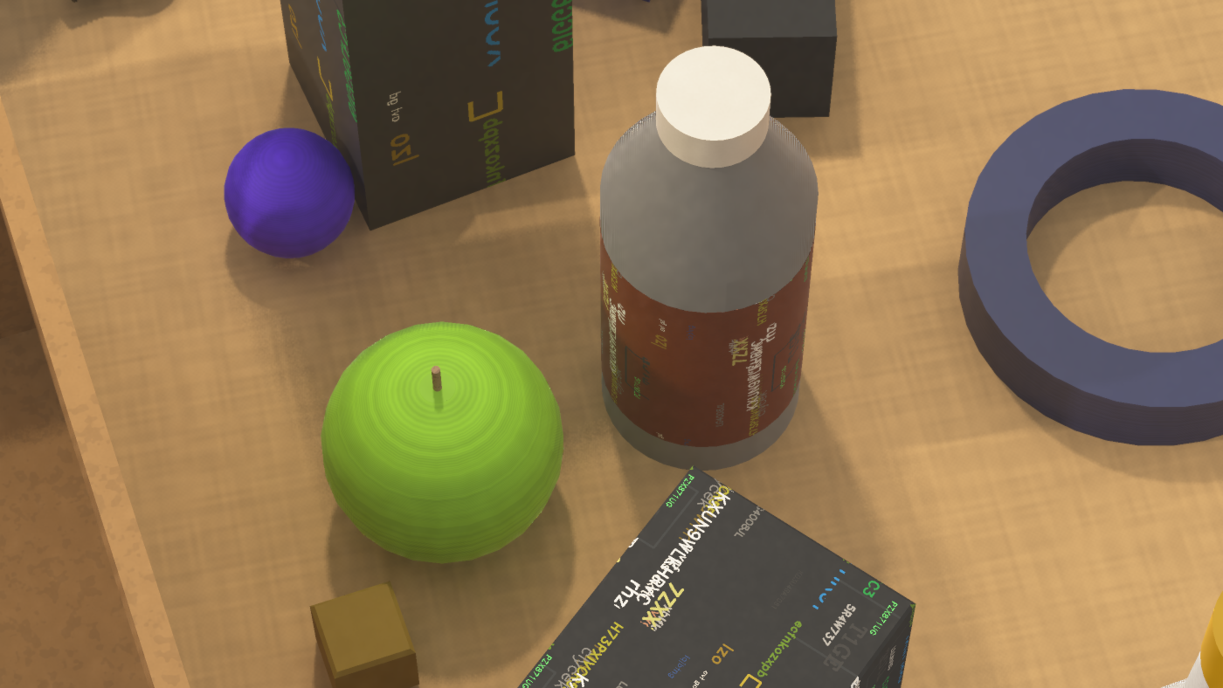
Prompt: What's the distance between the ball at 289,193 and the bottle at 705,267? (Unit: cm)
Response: I get 16.0 centimeters.

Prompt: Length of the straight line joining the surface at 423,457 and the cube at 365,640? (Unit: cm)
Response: roughly 5.6 centimeters

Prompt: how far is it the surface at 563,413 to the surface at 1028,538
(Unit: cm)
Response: It comes to 14.4 centimeters.

